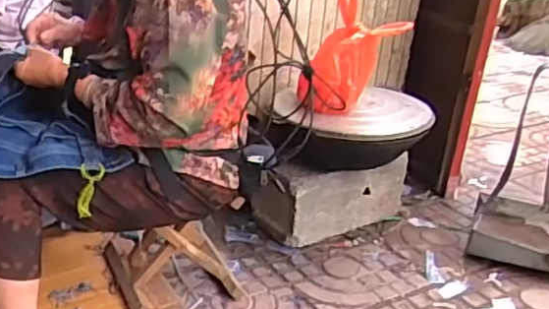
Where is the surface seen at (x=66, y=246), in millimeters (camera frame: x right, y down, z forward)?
(-524, 231, 1506)

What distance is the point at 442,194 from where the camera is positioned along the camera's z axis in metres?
1.870

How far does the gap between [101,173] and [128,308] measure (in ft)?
1.338

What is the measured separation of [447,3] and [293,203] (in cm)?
69.3

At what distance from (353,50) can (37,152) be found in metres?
0.735

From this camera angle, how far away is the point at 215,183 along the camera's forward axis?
1.162 meters

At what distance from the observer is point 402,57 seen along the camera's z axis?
184.0cm

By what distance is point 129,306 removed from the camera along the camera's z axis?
4.279 ft

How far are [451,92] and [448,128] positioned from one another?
0.107 metres

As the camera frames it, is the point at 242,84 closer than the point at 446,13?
Yes

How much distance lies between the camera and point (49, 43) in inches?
44.13

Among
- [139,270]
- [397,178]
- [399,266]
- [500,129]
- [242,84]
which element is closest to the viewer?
[242,84]

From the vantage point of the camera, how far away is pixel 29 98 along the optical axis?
1.186 metres

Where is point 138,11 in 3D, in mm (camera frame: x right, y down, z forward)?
(-211, -222, 941)

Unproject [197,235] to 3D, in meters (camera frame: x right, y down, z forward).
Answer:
(-0.191, 0.201, 1.516)

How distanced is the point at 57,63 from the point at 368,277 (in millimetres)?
864

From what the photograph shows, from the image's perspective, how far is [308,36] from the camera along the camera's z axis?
5.408ft

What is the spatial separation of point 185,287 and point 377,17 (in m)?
0.906

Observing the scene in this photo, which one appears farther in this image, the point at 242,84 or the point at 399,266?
the point at 399,266

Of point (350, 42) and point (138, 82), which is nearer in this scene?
point (138, 82)

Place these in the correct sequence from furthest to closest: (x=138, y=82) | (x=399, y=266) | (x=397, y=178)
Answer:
(x=397, y=178)
(x=399, y=266)
(x=138, y=82)

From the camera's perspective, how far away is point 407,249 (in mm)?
1580

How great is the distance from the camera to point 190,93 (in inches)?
38.02
